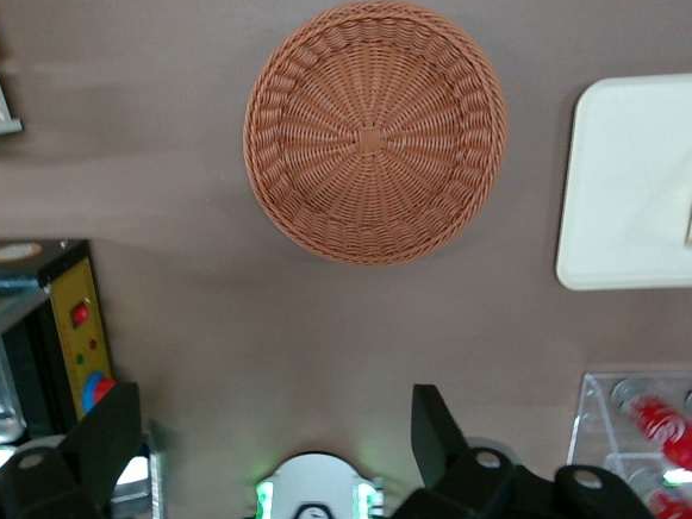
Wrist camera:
In a straight line, how far is the basket at (375, 132) from the fingertips, in inches? Round it. -> 17 inches
